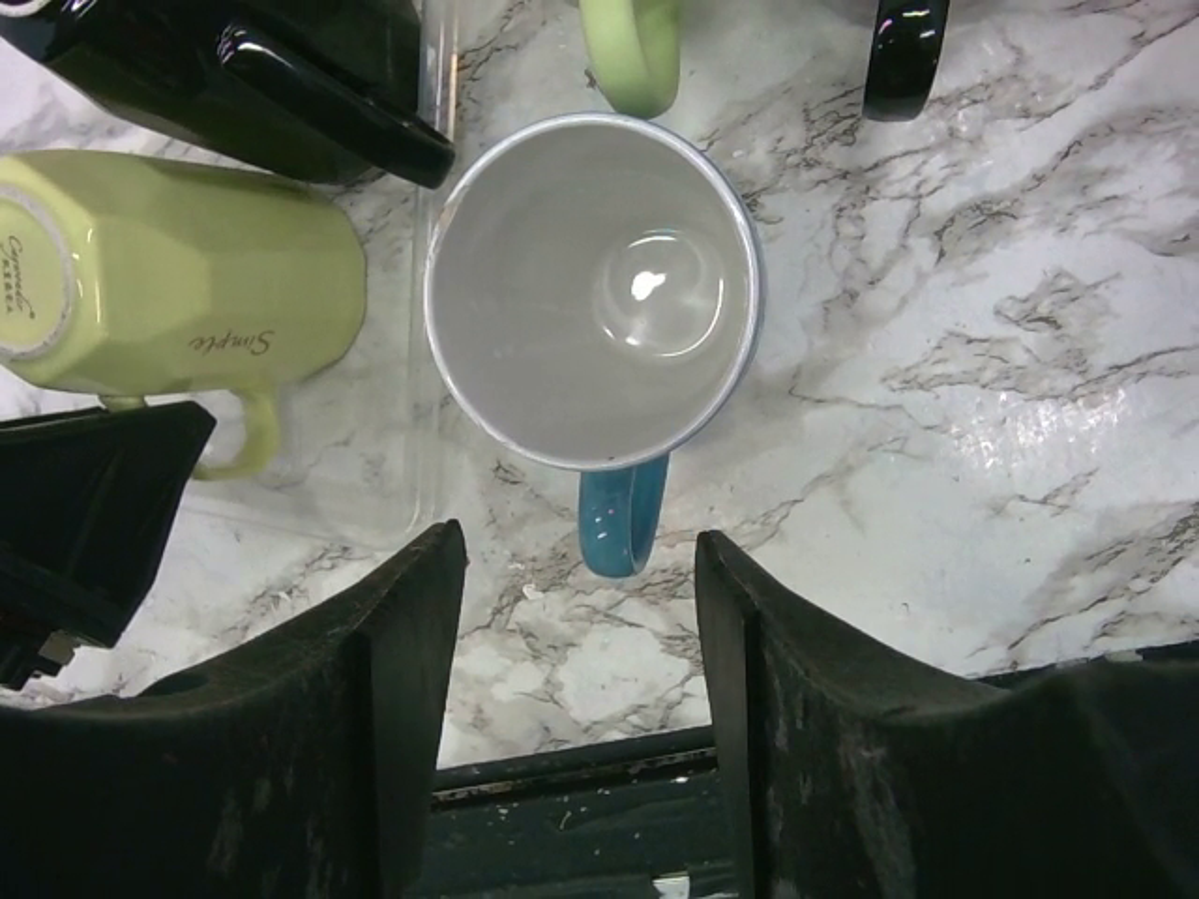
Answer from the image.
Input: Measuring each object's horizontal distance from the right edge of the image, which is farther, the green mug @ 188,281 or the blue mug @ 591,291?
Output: the green mug
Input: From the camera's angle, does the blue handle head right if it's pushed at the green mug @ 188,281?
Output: no
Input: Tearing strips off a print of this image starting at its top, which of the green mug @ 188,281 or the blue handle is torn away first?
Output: the green mug
